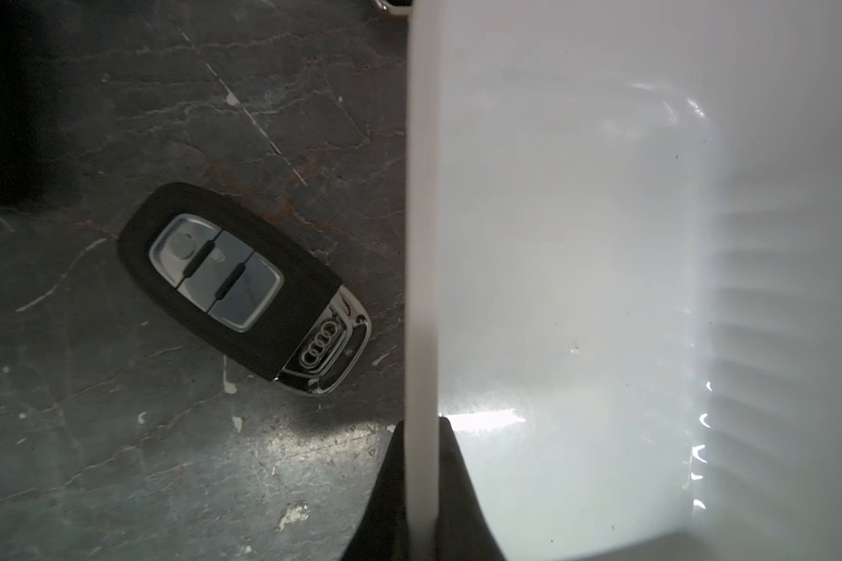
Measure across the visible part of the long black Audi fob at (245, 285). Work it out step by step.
Physical size ≈ 3.9 cm
Edge pixels: (207, 341), (282, 234)
Size in the image = √((282 - 207)² + (341 - 234)²) = 131 px
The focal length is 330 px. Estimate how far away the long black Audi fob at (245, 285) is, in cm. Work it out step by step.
Depth = focal length · physical size / size in the image = 330 · 3.9 / 131 = 9.8 cm
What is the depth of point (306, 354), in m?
0.11
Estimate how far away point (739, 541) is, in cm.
13.3
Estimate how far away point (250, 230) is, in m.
0.10
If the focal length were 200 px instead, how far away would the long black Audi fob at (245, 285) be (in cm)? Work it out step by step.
Depth = focal length · physical size / size in the image = 200 · 3.9 / 131 = 6.0 cm
